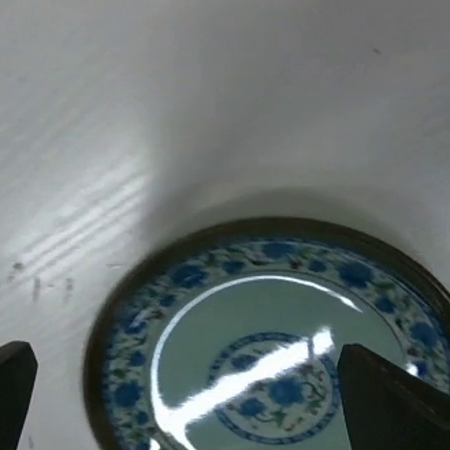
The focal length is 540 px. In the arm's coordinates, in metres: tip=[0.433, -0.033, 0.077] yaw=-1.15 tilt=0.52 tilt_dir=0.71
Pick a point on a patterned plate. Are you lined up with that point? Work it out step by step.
Patterned plate: at (212, 380)
Spot straight below the gripper: (214, 286)
Error right in the image ≈ -0.001 m
Error up in the image ≈ -0.042 m
Image right, in the arm's axes = (cos(yaw), sin(yaw)) = (cos(-1.15), sin(-1.15)) = (0.408, -0.913)
Image up, in the arm's axes = (-sin(yaw), cos(yaw)) = (0.913, 0.408)
Move = error right * image right + error up * image up = -0.001 * (0.408, -0.913) + (-0.042) * (0.913, 0.408) = (-0.039, -0.016) m
Target = tip + move = (0.433, -0.033) + (-0.039, -0.016) = (0.394, -0.049) m
Distance to move = sqrt((-0.039)^2 + (-0.016)^2) = 0.042 m
Lined up (within 0.02 m)? 0.042 >= 0.02, so no
